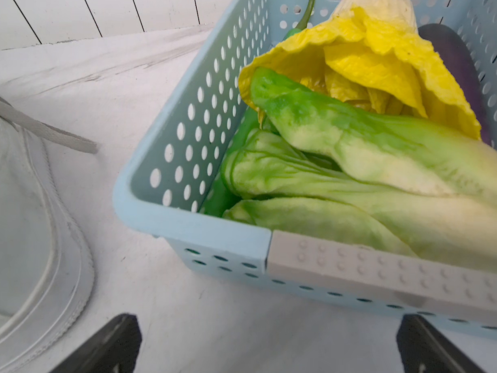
Along the approach vector, what's the offset from the TCP to the basket located at x=185, y=132? No need to be exact.
Answer: I'd say 3 inches.
What lateral offset do the fingertips have to make up to be aligned with the basket located at x=185, y=132? No need to be exact.
Answer: 2 inches left.
In the image, to point at the basket located at x=185, y=132, up or down for the end effector?
Answer: Looks like up.
